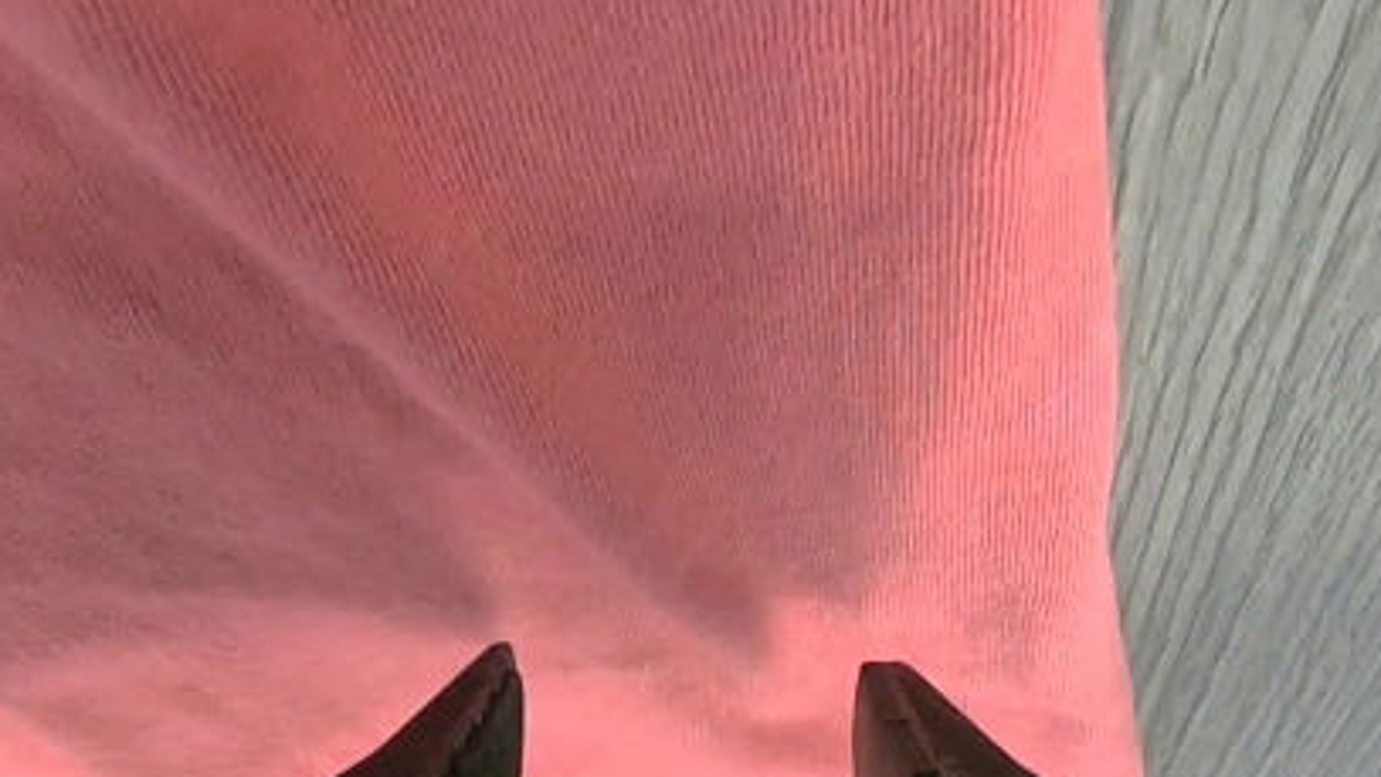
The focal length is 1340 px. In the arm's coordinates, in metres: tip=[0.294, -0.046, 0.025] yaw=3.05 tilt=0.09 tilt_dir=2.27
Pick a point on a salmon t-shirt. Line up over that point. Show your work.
Salmon t-shirt: at (313, 195)
Where the gripper would land: (695, 612)
Offset right in the picture ≈ -0.030 m
Offset up in the picture ≈ 0.062 m
Picture right, in the arm's axes = (cos(yaw), sin(yaw)) = (cos(3.05), sin(3.05)) = (-0.996, 0.091)
Picture up, in the arm's axes = (-sin(yaw), cos(yaw)) = (-0.091, -0.996)
Move = offset right × picture right + offset up × picture up = -0.030 × (-0.996, 0.091) + 0.062 × (-0.091, -0.996) = (0.024, -0.064) m
New position = tip + move = (0.294, -0.046) + (0.024, -0.064) = (0.318, -0.110) m
Length of the move = √(0.024² + (-0.064)²) = 0.068 m
Lined up before moving (within 0.02 m)? 0.068 ≥ 0.02, so no
